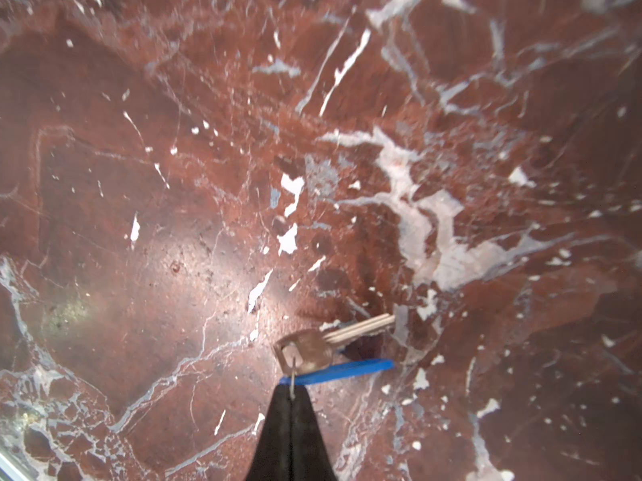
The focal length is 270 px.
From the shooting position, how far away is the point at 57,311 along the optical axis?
0.142 m

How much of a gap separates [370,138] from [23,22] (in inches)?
7.68

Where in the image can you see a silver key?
[312,346]

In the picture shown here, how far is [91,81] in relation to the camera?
0.127 meters

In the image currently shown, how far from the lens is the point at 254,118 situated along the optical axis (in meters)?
0.122

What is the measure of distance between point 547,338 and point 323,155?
11.4 cm

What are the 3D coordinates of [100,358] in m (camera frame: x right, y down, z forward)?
(-0.128, 0.064, 0.142)

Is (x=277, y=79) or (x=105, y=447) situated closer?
(x=277, y=79)

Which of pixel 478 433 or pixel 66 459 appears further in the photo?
pixel 66 459

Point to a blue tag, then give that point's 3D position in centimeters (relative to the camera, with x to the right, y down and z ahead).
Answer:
(345, 371), at (1.0, 5.3, 11.9)

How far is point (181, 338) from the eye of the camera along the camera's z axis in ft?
0.445

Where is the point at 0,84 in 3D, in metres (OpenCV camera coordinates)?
(-0.182, -0.084, 0.132)

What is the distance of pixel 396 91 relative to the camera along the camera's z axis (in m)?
0.116

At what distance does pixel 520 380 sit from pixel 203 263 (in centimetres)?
14.7

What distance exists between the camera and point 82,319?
14.1 cm

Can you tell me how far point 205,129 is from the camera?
0.125 meters

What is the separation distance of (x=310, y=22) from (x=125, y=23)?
9.3 cm

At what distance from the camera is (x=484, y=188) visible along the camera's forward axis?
117 millimetres
